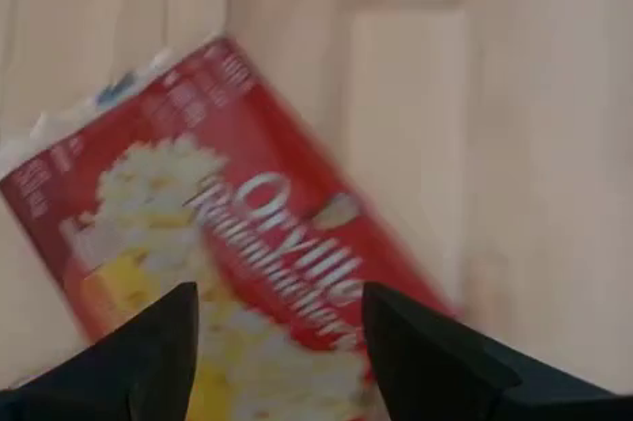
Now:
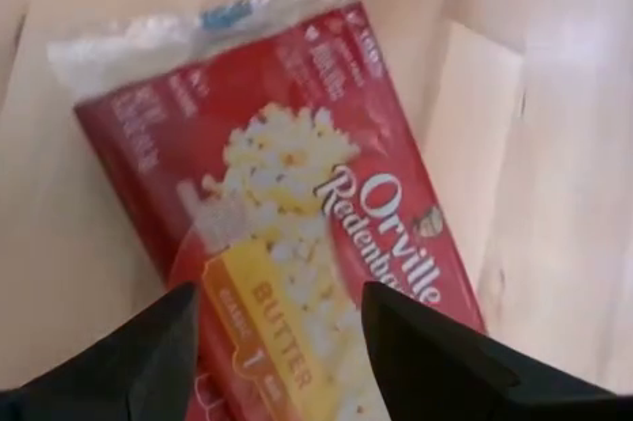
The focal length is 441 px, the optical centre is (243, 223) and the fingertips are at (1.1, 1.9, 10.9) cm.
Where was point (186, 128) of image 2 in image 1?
[65, 180]
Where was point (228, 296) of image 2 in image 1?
[105, 307]
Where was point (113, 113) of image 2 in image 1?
[14, 183]
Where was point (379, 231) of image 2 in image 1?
[263, 229]
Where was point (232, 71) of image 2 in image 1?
[102, 129]
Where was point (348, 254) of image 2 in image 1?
[227, 256]
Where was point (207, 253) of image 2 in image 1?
[84, 272]
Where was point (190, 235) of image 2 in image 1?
[71, 260]
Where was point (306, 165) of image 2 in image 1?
[173, 184]
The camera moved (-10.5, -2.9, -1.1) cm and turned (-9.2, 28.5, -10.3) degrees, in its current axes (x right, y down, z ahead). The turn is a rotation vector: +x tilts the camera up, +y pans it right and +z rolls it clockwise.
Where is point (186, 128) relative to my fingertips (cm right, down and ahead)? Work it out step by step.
Same point in image 1: (65, 180)
Lens distortion: small
With the camera's turn undone = (65, 180) rotated by (9.2, -28.5, 10.3) degrees = (-283, -7)
Parallax in x = -283 − 186 = -469 px
Pixels from centre = -283 − 243 = -526 px
Depth = (focal length × move right − pixels from centre × move ahead) ÷ parallax = (441 × (-10.5) − (-526) × (-1.1)) ÷ (-469) = (-4630.5 − 578.6) ÷ (-469) = -5209.1 ÷ (-469) = 11.1 cm
Right of the camera = (x − centre x) × depth ÷ focal length = (186 − 243) × 11.1 ÷ 441 = -1.4 cm
Down from the camera = (y − centre y) × depth ÷ focal length = (128 − 223) × 11.1 ÷ 441 = -2.4 cm
From the fingertips = (right, down, depth) − fingertips = (-1.4, -2.4, 11.1) − (1.1, 1.9, 10.9) = (-2.5, -4.3, 0.2) cm
Between the fingers? no
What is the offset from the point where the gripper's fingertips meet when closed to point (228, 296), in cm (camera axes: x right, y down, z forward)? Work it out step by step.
Same point in image 1: (105, 307)
Lens distortion: small
With the camera's turn undone = (105, 307) rotated by (9.2, -28.5, 10.3) degrees = (-218, 192)
Parallax in x = -218 − 228 = -446 px
Pixels from centre = -218 − 243 = -461 px
Depth = (focal length × move right − pixels from centre × move ahead) ÷ parallax = (441 × (-10.5) − (-461) × (-1.1)) ÷ (-446) = (-4630.5 − 507.1) ÷ (-446) = -5137.6 ÷ (-446) = 11.5 cm
Right of the camera = (x − centre x) × depth ÷ focal length = (228 − 243) × 11.5 ÷ 441 = -0.4 cm
Down from the camera = (y − centre y) × depth ÷ focal length = (296 − 223) × 11.5 ÷ 441 = 1.9 cm
From the fingertips = (right, down, depth) − fingertips = (-0.4, 1.9, 11.5) − (1.1, 1.9, 10.9) = (-1.5, 0.0, 0.6) cm
Between the fingers? maybe
